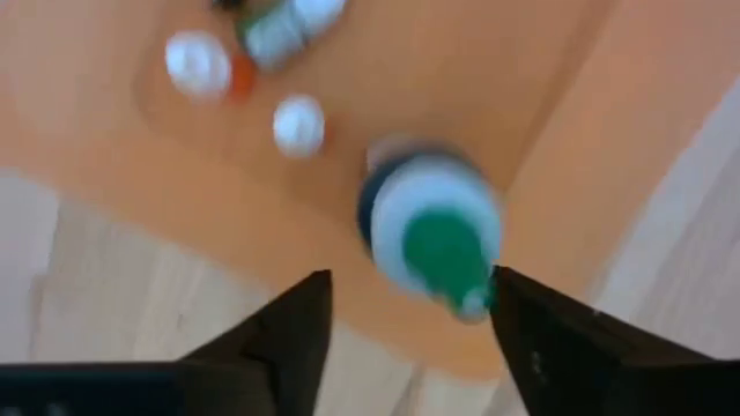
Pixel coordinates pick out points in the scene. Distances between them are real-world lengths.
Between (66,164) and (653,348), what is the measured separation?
21.9cm

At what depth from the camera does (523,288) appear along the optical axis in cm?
8.7

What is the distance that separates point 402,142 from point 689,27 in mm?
133

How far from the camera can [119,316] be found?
188 millimetres

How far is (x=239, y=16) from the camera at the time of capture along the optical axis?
0.154 m

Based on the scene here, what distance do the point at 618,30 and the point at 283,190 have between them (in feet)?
0.536

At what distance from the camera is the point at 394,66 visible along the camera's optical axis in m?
0.162

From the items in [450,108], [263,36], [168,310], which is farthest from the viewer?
[168,310]

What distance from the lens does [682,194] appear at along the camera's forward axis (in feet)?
0.588

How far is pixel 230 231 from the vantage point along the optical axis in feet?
0.585

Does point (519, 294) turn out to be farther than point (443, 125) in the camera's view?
No

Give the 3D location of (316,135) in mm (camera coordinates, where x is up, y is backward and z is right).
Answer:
(26, -128, -20)

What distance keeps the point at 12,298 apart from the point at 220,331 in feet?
0.337

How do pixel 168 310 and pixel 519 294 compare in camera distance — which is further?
pixel 168 310

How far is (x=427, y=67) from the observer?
6.41 inches

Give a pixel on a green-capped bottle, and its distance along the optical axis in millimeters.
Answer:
(430, 222), 77 millimeters

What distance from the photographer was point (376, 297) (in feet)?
0.619

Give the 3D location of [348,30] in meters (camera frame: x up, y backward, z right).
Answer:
(0.077, -0.158, -0.010)
